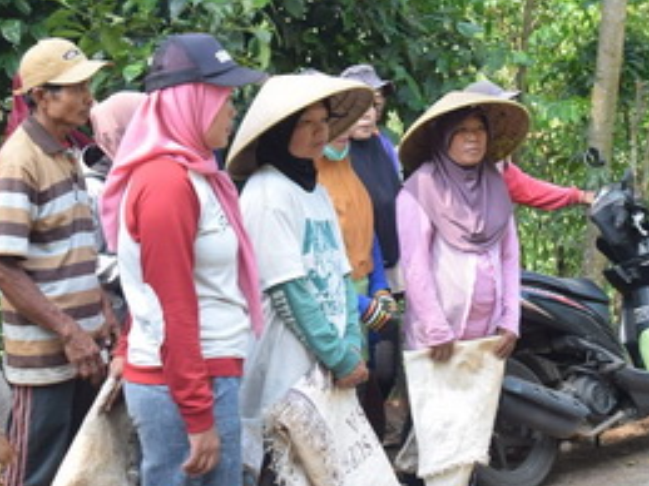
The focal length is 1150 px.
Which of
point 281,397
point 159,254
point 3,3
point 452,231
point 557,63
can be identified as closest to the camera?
point 159,254

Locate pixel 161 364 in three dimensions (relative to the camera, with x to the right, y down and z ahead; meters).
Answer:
(-0.44, 0.33, 3.13)

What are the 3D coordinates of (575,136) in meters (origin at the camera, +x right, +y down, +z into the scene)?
(1.95, -0.83, 8.96)

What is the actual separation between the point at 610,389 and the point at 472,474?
904 mm

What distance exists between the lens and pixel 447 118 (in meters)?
4.80

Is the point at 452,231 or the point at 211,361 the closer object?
the point at 211,361

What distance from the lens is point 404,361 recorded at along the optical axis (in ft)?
15.4

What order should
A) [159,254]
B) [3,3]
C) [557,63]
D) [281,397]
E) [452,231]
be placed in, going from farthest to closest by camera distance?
[557,63] > [3,3] > [452,231] > [281,397] > [159,254]

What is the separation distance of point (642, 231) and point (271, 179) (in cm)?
258

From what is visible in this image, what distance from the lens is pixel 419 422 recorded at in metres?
4.63

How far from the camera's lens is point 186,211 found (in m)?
3.07

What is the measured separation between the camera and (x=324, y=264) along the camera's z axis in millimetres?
3858

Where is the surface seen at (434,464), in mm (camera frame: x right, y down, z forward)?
(436, 876, 4602)

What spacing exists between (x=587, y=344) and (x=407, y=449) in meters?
1.05

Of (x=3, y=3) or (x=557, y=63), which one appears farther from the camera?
(x=557, y=63)

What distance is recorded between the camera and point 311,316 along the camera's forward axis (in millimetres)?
3727

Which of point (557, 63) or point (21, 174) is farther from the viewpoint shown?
point (557, 63)

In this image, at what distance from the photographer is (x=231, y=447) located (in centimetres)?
327

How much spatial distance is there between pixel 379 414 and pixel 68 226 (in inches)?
67.0

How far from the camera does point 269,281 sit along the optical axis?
367 centimetres

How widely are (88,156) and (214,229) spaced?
5.07 ft

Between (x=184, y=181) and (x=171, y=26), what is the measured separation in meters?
2.33

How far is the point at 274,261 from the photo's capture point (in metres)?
3.66
